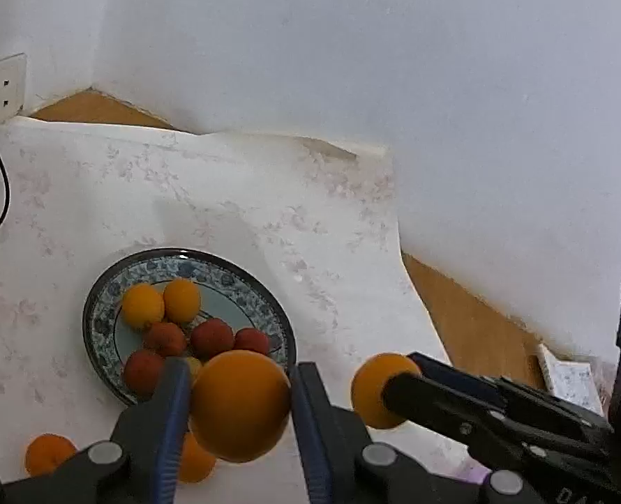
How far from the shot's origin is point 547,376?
52.5 centimetres

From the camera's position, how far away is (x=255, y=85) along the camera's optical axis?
513 millimetres

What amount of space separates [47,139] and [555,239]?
64.5 centimetres

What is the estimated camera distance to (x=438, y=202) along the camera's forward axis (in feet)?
1.782

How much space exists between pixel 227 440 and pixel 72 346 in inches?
9.11

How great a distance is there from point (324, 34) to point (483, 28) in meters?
0.187

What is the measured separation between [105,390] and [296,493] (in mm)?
162

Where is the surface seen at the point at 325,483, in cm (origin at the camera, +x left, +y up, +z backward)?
(-0.4, -4.5, -7.6)

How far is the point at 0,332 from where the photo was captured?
0.257 metres

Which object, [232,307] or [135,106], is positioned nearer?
[232,307]

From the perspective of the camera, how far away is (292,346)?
14.17 inches

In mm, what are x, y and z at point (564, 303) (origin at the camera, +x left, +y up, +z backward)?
(-393, -74, -569)

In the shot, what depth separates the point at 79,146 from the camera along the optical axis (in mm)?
413

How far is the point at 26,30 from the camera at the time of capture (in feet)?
1.195

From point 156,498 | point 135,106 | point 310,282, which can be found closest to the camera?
point 156,498

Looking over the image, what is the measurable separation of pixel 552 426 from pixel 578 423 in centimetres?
1.4

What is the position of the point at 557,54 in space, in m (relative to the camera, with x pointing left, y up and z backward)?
(-0.296, 0.224, -0.398)

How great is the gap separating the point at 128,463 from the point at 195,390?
0.144ft

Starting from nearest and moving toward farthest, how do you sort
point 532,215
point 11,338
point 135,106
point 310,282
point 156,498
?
point 156,498 → point 11,338 → point 310,282 → point 532,215 → point 135,106

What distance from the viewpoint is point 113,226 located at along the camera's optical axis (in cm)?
38.6

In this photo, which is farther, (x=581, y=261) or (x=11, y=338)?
(x=581, y=261)

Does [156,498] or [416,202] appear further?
[416,202]

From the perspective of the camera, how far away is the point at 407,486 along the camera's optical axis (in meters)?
0.072
